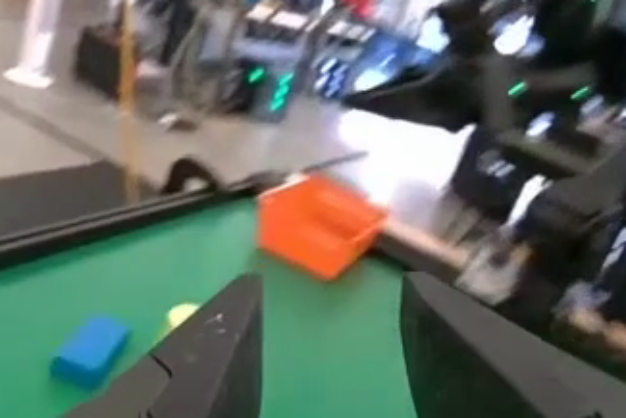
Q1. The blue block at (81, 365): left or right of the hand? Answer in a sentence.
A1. Horizontally, the blue block at (81, 365) is offset from the gripper to the left.

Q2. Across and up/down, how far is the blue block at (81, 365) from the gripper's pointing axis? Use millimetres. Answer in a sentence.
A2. The sideways and vertical offset from the gripper's axis to the blue block at (81, 365) is 128 mm left and 175 mm down.

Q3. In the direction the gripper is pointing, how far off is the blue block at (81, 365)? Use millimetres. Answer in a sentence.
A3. The approach-axis offset between the TCP and the blue block at (81, 365) is 235 mm.

